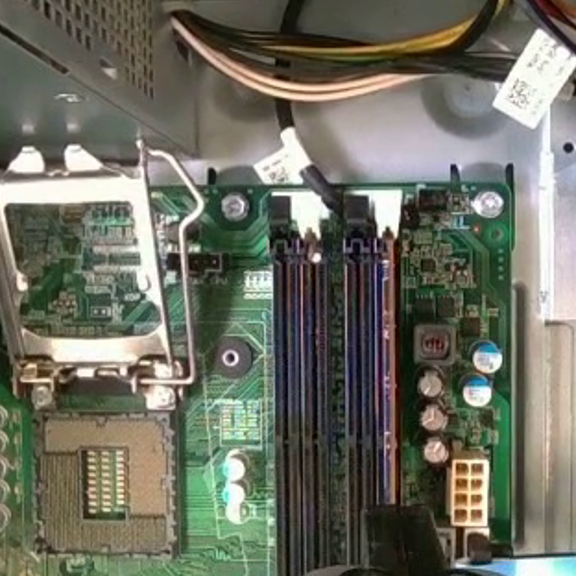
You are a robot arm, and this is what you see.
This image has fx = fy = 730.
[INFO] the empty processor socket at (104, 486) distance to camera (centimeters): 21.4
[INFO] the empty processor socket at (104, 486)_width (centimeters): 3.9
